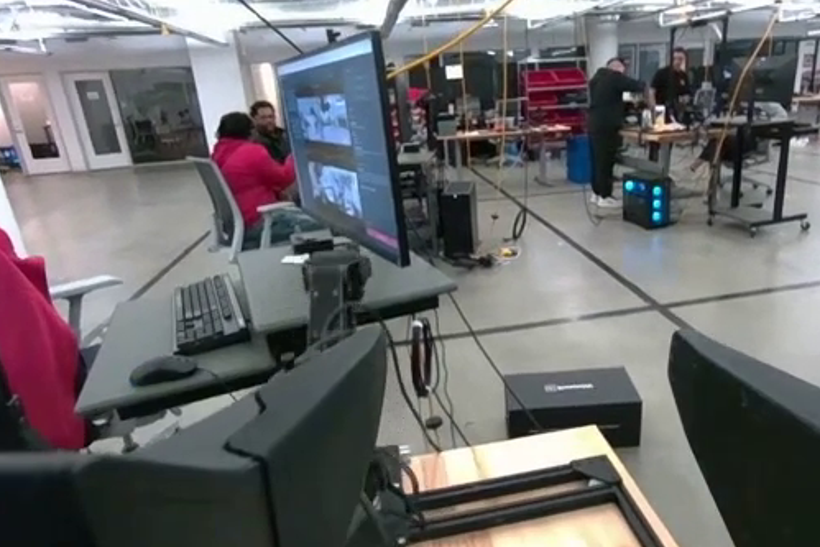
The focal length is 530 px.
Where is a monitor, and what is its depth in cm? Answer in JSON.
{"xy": [331, 79], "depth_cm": 110.5}
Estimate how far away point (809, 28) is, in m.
5.463
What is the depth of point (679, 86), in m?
5.369
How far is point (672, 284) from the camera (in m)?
3.818
